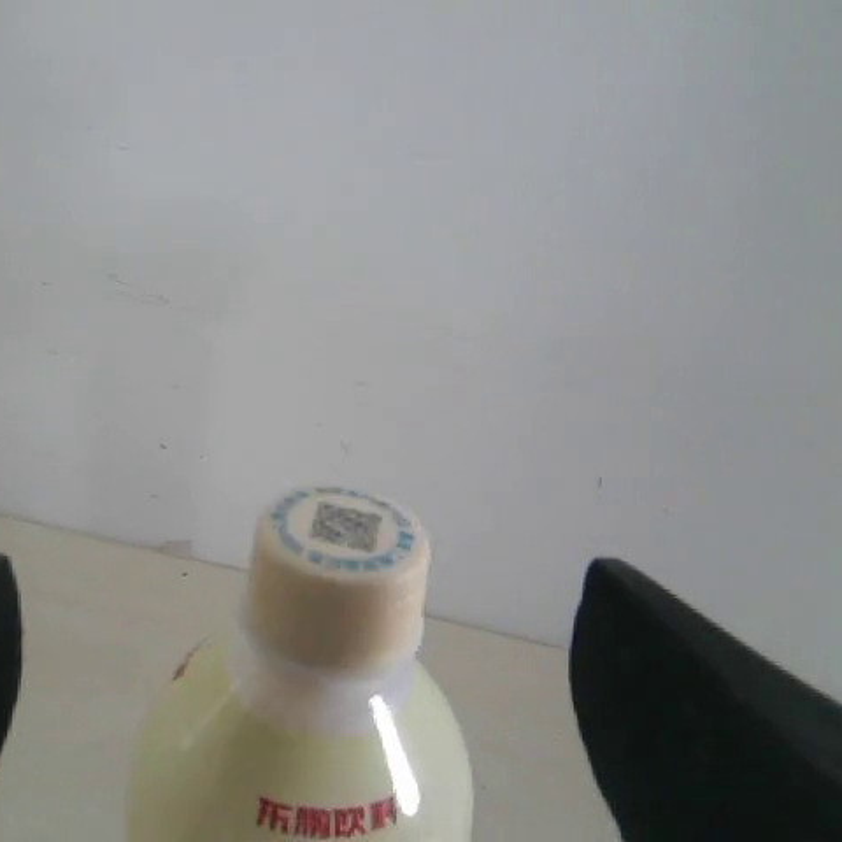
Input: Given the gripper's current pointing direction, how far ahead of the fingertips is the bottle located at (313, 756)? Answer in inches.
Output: 0.3 in.
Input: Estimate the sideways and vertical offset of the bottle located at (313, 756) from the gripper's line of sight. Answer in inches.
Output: Right by 0.0 in, down by 1.2 in.
